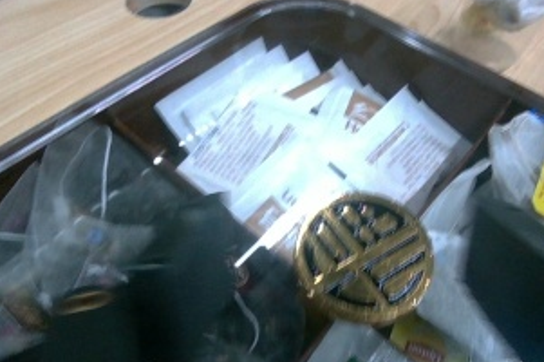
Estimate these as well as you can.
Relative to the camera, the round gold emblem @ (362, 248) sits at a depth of nine centimetres.
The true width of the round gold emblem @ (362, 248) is three centimetres.
